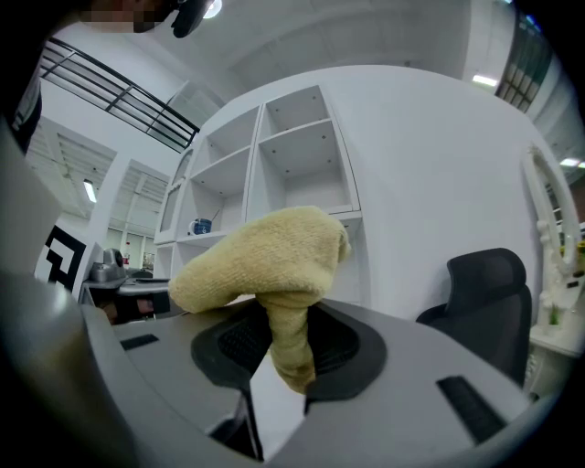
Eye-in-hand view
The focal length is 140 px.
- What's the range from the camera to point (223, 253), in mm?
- about 62 mm
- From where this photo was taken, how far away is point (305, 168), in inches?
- about 22.2 in
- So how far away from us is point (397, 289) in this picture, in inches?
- about 14.2 in
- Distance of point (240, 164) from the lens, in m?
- about 0.517 m
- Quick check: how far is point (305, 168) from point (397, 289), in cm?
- about 57.2 cm
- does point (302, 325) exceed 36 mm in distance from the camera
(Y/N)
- Y
